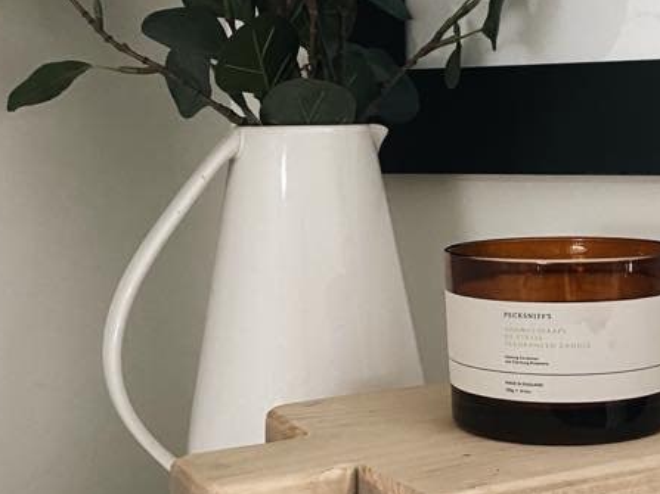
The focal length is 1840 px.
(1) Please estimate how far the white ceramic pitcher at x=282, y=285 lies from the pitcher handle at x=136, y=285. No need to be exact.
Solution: 8 cm
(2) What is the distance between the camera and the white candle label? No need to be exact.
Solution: 79 cm
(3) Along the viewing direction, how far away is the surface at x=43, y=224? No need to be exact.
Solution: 104 cm
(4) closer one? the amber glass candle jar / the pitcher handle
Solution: the amber glass candle jar
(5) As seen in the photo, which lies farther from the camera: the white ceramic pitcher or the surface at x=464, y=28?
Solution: the surface at x=464, y=28
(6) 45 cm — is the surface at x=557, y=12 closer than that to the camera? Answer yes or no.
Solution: no
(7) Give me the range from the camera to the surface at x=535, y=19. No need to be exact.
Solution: 106 cm
